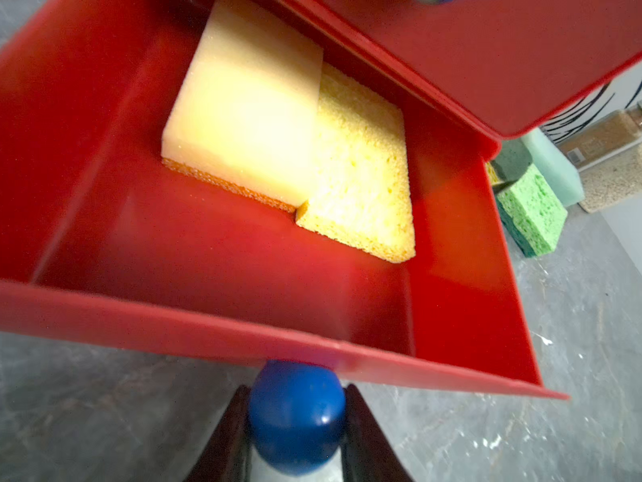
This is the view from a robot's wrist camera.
Tell me the distance between the camera and the orange underside at (233, 188). [millimetres] No need to be exact. Number only.
126
please estimate depth for the spot at pixel (17, 366)
[millimetres] No need to be exact. Number only.
76
Give the depth of the spot at pixel (496, 46) relative to the camera. [millimetres] No need to be exact. Number only.
110
How far are the orange underside at (233, 188) and the spot at pixel (17, 366) from each other (millimetres)? No need to be exact. Number only.
96
Camera-to-spot at pixel (555, 453) range (millimetres)? No need to be exact. Number only.
206
For this image, determine the depth of the spot at pixel (400, 253). [millimetres] No need to be exact. Number only.
163
Depth estimate for the spot at pixel (69, 362), please. [millimetres] No need to be exact. Number only.
83
